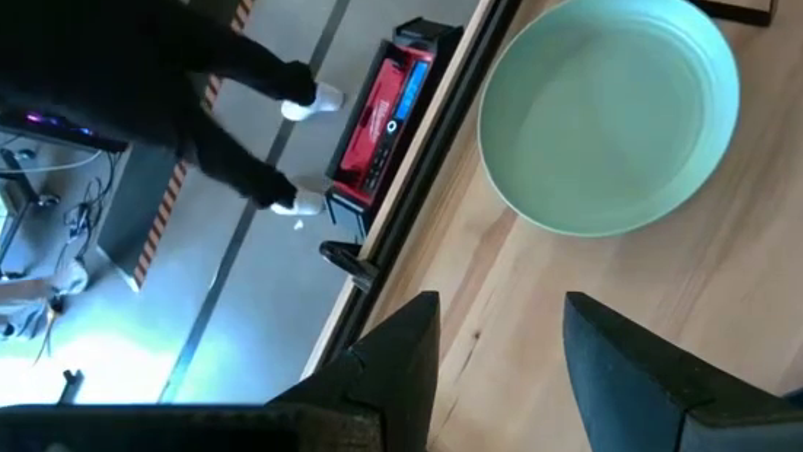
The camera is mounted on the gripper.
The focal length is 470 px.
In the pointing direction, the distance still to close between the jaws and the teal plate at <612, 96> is 30.9 cm.
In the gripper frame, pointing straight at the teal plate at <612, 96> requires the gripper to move up.
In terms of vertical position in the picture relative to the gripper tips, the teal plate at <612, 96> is further up.
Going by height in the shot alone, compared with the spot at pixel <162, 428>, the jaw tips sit higher.
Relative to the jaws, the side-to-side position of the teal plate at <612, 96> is 11.1 cm to the right.
